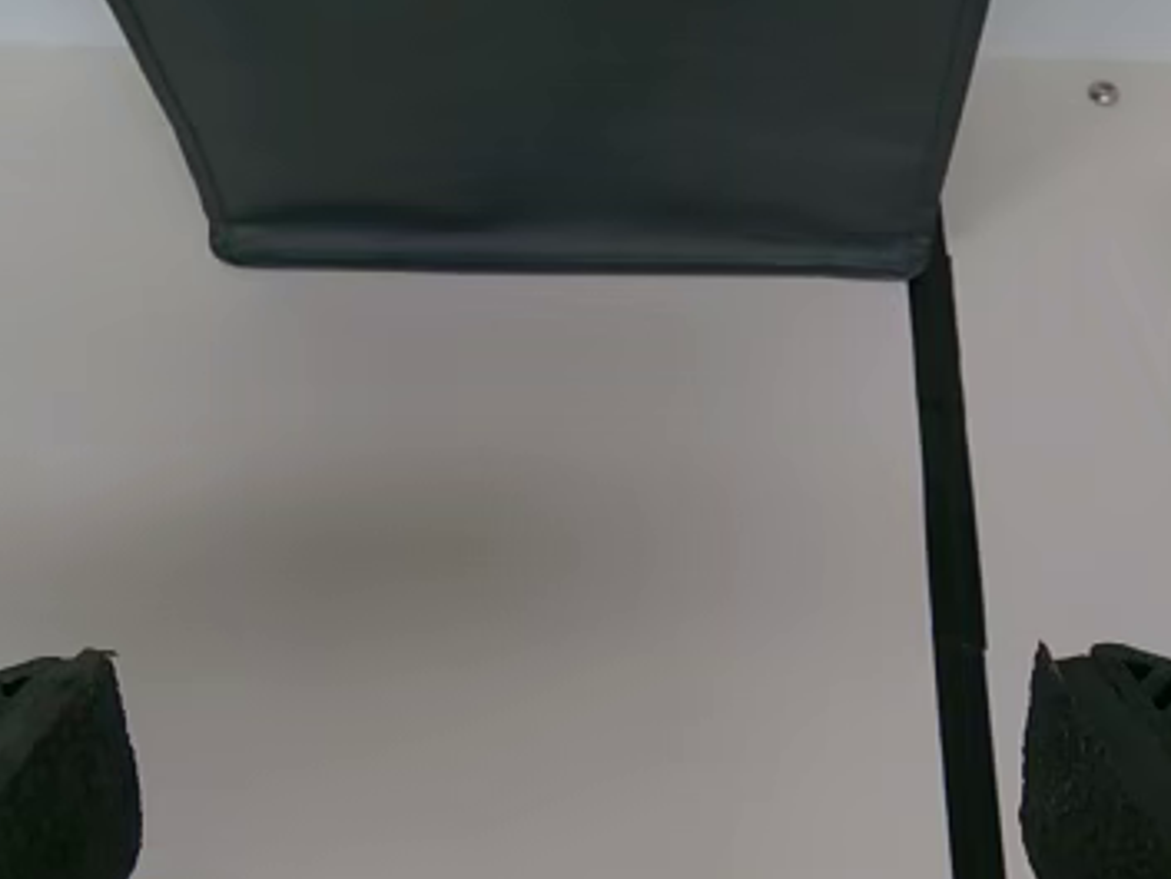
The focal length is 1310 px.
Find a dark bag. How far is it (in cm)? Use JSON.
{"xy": [446, 38], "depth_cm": 43.7}
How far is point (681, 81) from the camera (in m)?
0.45
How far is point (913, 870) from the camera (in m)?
0.43
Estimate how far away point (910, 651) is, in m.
0.47
